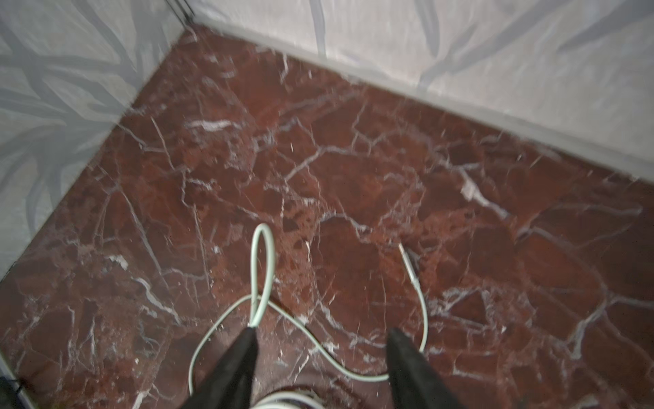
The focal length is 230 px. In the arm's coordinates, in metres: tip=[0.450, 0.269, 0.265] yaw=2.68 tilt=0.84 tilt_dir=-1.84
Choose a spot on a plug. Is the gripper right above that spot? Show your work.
Plug: pixel (406, 258)
Spot straight below the gripper: (352, 309)
Gap right in the picture ≈ 0.078 m
Gap up in the picture ≈ 0.060 m
Picture right, in the arm's axes = (cos(yaw), sin(yaw)) = (cos(2.68), sin(2.68)) = (-0.895, 0.445)
Picture up, in the arm's axes = (-sin(yaw), cos(yaw)) = (-0.445, -0.895)
Move = gap right × picture right + gap up × picture up = 0.078 × (-0.895, 0.445) + 0.060 × (-0.445, -0.895) = (-0.097, -0.019) m
Target = tip + move = (0.450, 0.269) + (-0.097, -0.019) = (0.353, 0.250) m
Length of the move = √((-0.097)² + (-0.019)²) = 0.099 m
Lined up (within 0.02 m)? 0.099 ≥ 0.02, so no
